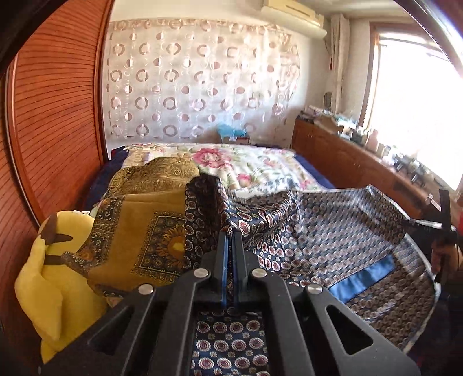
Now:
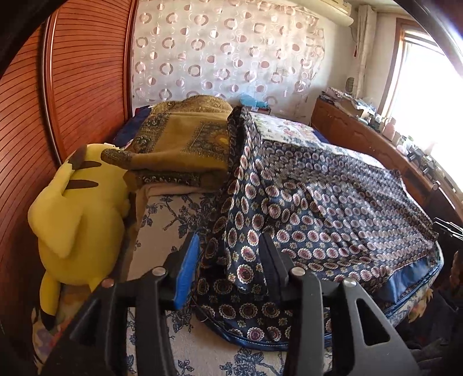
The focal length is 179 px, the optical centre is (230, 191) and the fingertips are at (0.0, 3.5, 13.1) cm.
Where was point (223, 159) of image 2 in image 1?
[175, 279]
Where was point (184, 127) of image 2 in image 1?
[137, 223]
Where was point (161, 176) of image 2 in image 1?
[120, 294]
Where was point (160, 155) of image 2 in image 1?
[111, 275]
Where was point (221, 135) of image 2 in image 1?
[175, 237]
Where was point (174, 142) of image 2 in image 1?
[127, 247]
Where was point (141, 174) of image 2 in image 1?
[101, 288]
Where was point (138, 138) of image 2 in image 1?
[93, 237]
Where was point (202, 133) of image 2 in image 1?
[154, 236]
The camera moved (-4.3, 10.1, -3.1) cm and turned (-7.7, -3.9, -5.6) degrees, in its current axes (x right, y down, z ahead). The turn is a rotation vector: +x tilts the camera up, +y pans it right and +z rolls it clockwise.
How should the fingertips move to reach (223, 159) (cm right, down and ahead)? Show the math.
Match in image 1: (175, 279)
Lens distortion: too large to triangulate
Depth by eye ≈ 20.7 cm
Right of the camera = (x - centre x) · depth / focal length = (223 - 230) · 20.7 / 179 = -0.8 cm
Down from the camera = (y - centre y) · depth / focal length = (159 - 191) · 20.7 / 179 = -3.7 cm
Offset = (right, down, depth) - fingertips = (-0.8, -3.7, 20.7) - (0.0, 3.5, 13.1) = (-0.8, -7.2, 7.6) cm
Between the fingers? no
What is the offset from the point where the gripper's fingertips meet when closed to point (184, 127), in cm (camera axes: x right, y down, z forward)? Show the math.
Match in image 1: (137, 223)
Lens distortion: too large to triangulate
Depth by eye ≈ 26.1 cm
Right of the camera ≈ -7.2 cm
Down from the camera ≈ -10.2 cm
Offset = (right, down, depth) - fingertips = (-7.2, -10.2, 26.1) - (0.0, 3.5, 13.1) = (-7.2, -13.7, 13.0) cm
Between the fingers? no
